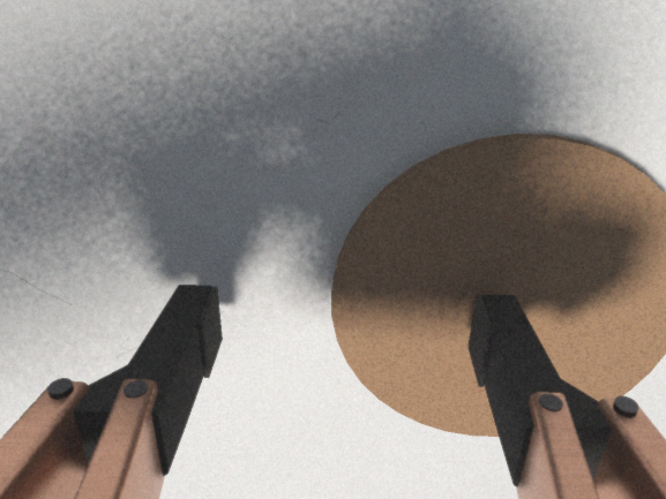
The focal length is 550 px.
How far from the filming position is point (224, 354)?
17.9cm

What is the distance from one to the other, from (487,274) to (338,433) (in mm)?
80

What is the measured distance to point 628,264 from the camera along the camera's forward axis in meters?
0.150

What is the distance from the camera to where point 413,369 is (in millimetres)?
172

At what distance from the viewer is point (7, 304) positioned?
174mm

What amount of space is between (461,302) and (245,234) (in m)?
0.065

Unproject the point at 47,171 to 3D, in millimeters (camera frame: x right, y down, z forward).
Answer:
(-77, -21, 152)

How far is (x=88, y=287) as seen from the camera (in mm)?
169

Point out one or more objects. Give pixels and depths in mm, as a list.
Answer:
- coaster (521, 240): 148 mm

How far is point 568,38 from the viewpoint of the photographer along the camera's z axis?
127 mm

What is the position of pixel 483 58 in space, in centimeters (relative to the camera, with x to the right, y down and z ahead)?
(3.6, -4.6, 13.0)

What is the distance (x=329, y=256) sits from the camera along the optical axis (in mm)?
159

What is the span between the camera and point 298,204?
0.152m

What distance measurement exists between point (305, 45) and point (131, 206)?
66 mm

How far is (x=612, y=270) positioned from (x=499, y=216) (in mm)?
37
